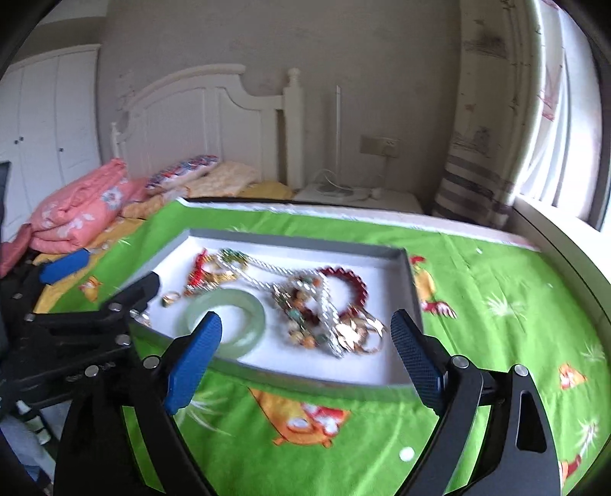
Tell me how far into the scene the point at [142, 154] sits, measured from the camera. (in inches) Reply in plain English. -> Roughly 48.2 inches from the viewpoint.
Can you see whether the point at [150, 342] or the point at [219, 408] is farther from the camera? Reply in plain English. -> The point at [150, 342] is farther.
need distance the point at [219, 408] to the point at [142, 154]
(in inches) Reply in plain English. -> 67.8 inches or so.
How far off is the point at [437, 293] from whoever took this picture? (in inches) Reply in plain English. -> Its depth is about 9.2 inches.
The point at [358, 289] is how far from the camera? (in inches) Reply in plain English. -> The point at [358, 289] sits about 9.1 inches away.
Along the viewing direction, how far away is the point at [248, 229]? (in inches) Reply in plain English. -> Roughly 14.4 inches.
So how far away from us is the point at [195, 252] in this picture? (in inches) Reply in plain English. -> The camera is 11.9 inches from the point at [195, 252].
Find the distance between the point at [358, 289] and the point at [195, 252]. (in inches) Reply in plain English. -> ~8.7 inches
